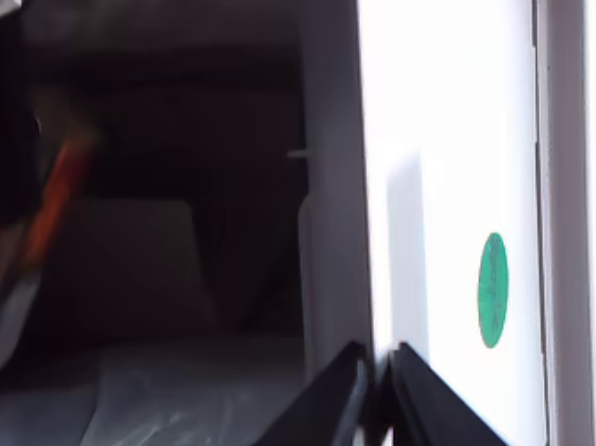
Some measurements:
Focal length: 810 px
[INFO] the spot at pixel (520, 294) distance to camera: 9.8 inches.
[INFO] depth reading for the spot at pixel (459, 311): 8.1 inches.
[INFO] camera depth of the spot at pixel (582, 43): 10.3 inches.
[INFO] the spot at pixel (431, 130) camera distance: 7.3 inches.
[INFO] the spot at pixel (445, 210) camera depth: 7.7 inches.
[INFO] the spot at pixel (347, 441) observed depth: 4.0 inches.
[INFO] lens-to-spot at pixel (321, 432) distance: 3.9 inches.
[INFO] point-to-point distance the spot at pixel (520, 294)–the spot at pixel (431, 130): 3.4 inches.
